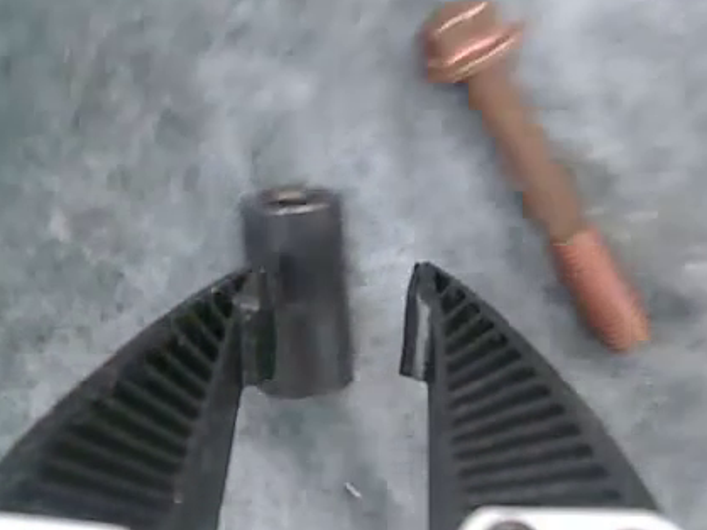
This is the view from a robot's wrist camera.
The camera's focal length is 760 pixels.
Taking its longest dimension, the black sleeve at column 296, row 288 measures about 35mm.
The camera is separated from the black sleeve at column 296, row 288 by 127mm.
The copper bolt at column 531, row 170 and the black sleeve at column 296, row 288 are 48mm apart.
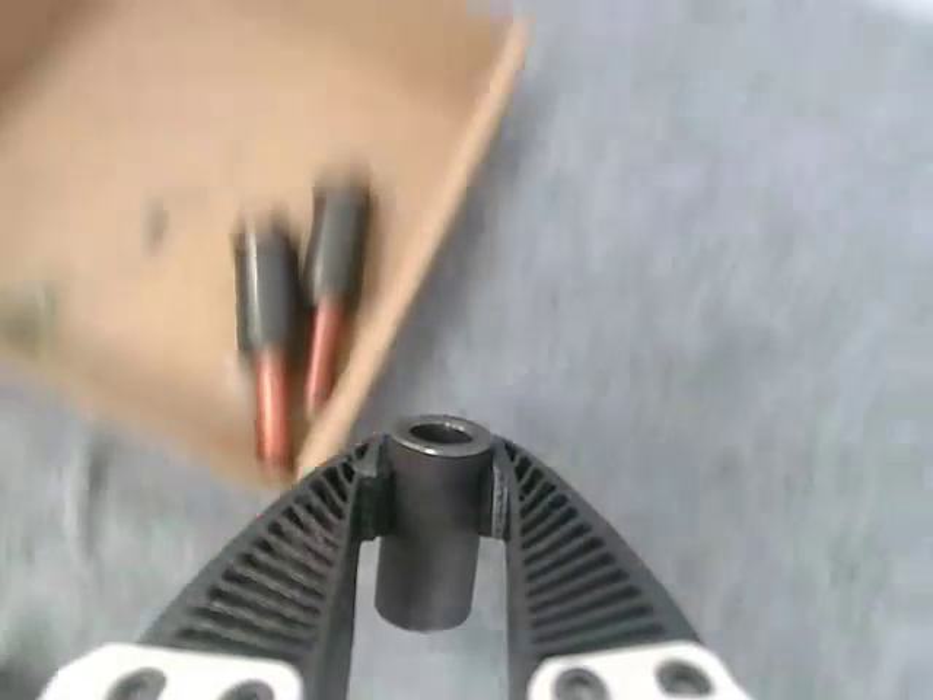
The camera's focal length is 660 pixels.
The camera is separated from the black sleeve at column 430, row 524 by 112mm.
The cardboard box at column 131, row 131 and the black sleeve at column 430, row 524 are 201mm apart.
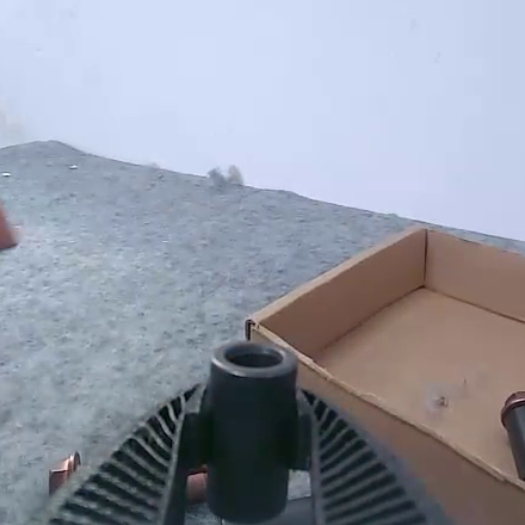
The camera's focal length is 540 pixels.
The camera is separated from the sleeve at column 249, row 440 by 110mm.
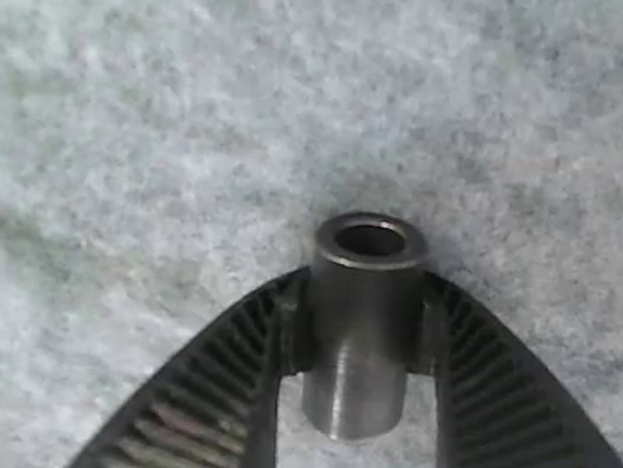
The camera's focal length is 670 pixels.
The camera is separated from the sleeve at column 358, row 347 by 106mm.
